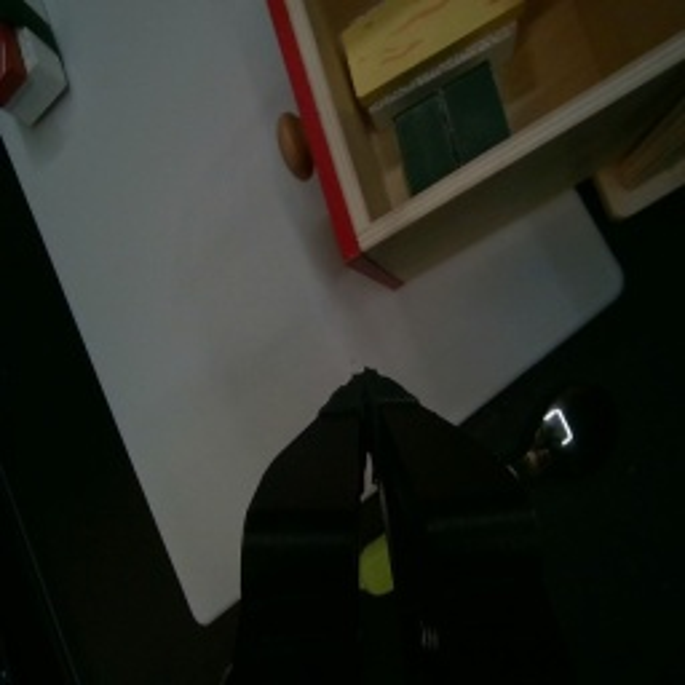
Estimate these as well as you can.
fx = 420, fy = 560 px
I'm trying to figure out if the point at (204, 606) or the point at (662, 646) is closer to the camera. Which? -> the point at (662, 646)
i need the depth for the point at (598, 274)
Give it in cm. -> approximately 19.4cm
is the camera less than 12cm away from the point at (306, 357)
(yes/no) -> no
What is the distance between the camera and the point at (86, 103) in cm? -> approximately 27.0cm
